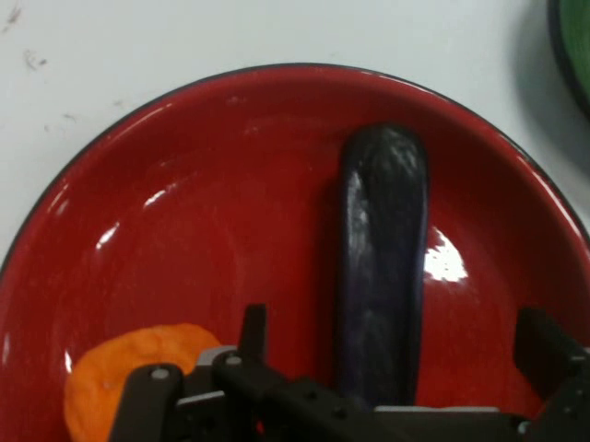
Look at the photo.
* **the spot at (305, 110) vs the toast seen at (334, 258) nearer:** Toast not visible
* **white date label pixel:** White date label not visible
* **camera range to the dark eggplant seen at (383, 267):** 21.6 cm
